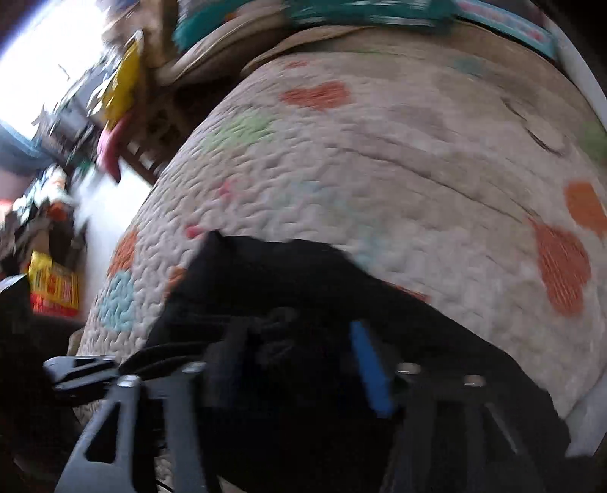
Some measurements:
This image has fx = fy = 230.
[request] distance from camera to the spot at pixel (x=424, y=167)?
1: 0.084 meters
2: 0.173 meters
[reply] 2
[request] Tell me which of the spot at pixel (x=343, y=189) and the spot at pixel (x=219, y=87) sits nearer to the lens.
1: the spot at pixel (x=219, y=87)
2: the spot at pixel (x=343, y=189)
[reply] 2
[request] Measure how far the spot at pixel (x=343, y=189) and the spot at pixel (x=219, y=87) are from each other.
1: 2.213 meters
2: 3.913 meters
3: 6.917 meters
4: 1.252 meters
[reply] 4
[request] How far from the spot at pixel (x=219, y=200) is the spot at pixel (x=424, y=167)?
1: 0.330 meters
2: 0.198 meters
3: 0.551 meters
[reply] 2
[request] What's the z-distance of the spot at pixel (x=343, y=321) from the camera?
1: 0.143 meters
2: 0.208 meters
[reply] 1
[request] Judging from the image, how far is the spot at pixel (x=160, y=221) from the spot at pixel (x=346, y=208)?
1: 0.339 meters
2: 0.549 meters
3: 0.209 meters
[reply] 3
[request] Where along the depth axis is the spot at pixel (x=219, y=200), counting from the camera?
1: 0.375 meters
2: 0.219 meters
[reply] 2
